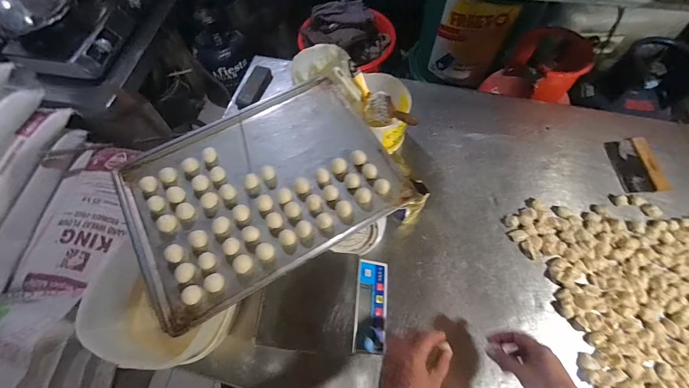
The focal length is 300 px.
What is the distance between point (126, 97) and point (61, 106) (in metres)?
0.234

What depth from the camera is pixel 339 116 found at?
61.7 centimetres

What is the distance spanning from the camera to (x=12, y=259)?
3.788ft

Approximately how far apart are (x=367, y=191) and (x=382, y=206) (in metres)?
0.038

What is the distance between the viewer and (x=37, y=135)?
1204 mm

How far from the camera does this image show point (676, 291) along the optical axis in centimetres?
61.6

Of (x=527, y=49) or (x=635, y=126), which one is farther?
(x=527, y=49)

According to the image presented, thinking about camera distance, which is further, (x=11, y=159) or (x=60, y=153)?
(x=60, y=153)

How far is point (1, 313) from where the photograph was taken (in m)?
0.967

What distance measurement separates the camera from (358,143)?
0.590 m

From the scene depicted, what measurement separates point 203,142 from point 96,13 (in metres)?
1.380

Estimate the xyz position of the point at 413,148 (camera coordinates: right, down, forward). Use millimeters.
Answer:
(183, -122, 793)

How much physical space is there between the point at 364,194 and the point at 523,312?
0.426 meters

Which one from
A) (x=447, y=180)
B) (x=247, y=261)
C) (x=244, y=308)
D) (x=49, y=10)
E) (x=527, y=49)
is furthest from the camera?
(x=49, y=10)

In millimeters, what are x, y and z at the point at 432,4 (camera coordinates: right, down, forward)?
(352, -756, 1196)

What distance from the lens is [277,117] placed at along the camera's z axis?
0.619m

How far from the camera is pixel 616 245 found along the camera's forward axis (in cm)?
66.2

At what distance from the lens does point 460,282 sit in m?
0.653

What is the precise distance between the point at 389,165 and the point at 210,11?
1690 millimetres

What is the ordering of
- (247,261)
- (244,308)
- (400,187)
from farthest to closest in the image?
1. (244,308)
2. (400,187)
3. (247,261)

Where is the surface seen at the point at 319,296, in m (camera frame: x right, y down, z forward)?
(-0.049, 0.199, 0.580)

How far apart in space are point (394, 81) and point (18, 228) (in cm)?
152.8

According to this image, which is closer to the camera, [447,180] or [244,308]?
[244,308]
